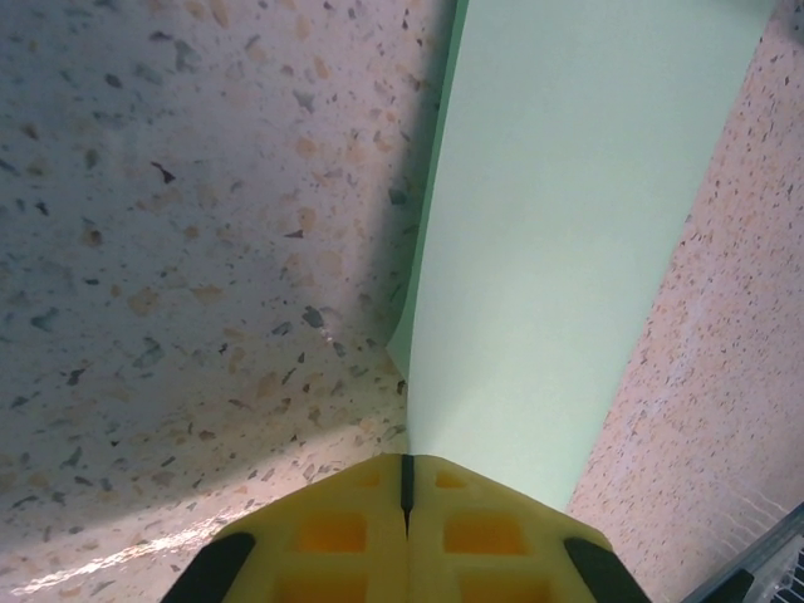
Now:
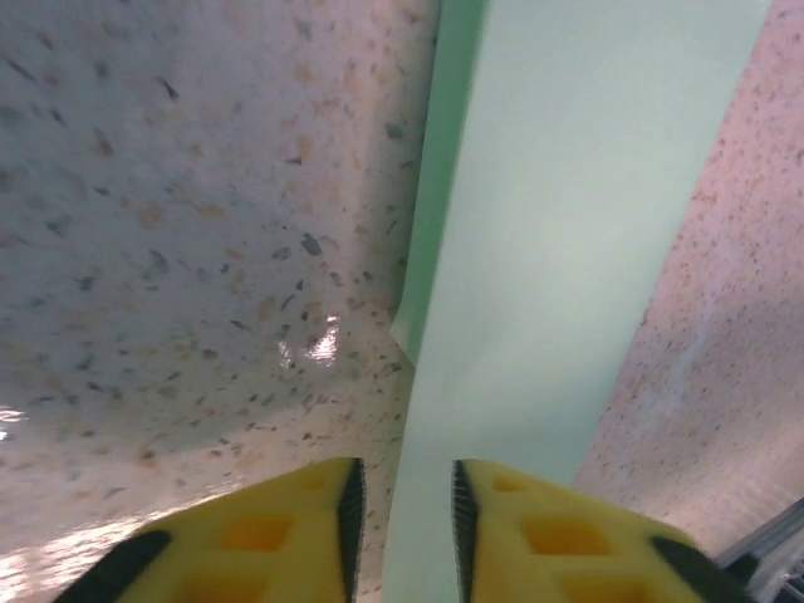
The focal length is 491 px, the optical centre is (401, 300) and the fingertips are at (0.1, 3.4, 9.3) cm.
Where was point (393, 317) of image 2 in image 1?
[397, 380]
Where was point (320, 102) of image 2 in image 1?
[323, 173]
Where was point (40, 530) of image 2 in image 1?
out of view
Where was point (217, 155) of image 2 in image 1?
[215, 235]
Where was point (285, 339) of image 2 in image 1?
[286, 413]
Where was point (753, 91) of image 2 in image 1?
[746, 133]
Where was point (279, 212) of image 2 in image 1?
[280, 288]
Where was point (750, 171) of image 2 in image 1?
[744, 209]
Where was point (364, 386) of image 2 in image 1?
[367, 451]
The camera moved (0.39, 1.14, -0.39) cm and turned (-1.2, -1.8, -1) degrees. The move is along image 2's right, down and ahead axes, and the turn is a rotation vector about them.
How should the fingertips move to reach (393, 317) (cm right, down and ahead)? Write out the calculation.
Same point in image 1: (397, 380)
Lens distortion: small
With the camera's turn undone = (397, 380) rotated by (1.2, 1.8, 1) degrees = (411, 370)
Disparity in y = 370 − 317 = 53 px
Pixels from centre = 370 − 300 = 70 px
Depth = (focal length × move down − pixels from centre × move ahead) / disparity = (491 × 1.14 − 70 × (-0.39)) / 53 = (559.74 − (-27.3)) / 53 = 587.04 / 53 = 11.1 cm
Right of the camera = (x − centre x) × depth / focal length = (393 − 401) × 11.1 / 491 = -0.2 cm
Down from the camera = (y − centre y) × depth / focal length = (317 − 300) × 11.1 / 491 = 0.4 cm
Offset = (right, down, depth) − fingertips = (-0.2, 0.4, 11.1) − (0.1, 3.4, 9.3) = (-0.3, -3.0, 1.8) cm
Is that point where the fingertips would close? no
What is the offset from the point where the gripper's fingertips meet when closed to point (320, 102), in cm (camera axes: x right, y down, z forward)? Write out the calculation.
Same point in image 1: (323, 173)
Lens distortion: small
With the camera's turn undone = (323, 173) rotated by (1.2, 1.8, 1) degrees = (341, 161)
Disparity in y = 161 − 102 = 59 px
Pixels from centre = 161 − 300 = -139 px
Depth = (focal length × move down − pixels from centre × move ahead) / disparity = (491 × 1.14 − (-139) × (-0.39)) / 59 = (559.74 − 54.21) / 59 = 505.53 / 59 = 8.6 cm
Right of the camera = (x − centre x) × depth / focal length = (320 − 401) × 8.6 / 491 = -1.4 cm
Down from the camera = (y − centre y) × depth / focal length = (102 − 300) × 8.6 / 491 = -3.5 cm
Offset = (right, down, depth) − fingertips = (-1.4, -3.5, 8.6) − (0.1, 3.4, 9.3) = (-1.5, -6.9, -0.7) cm
Is that point where the fingertips would close? no
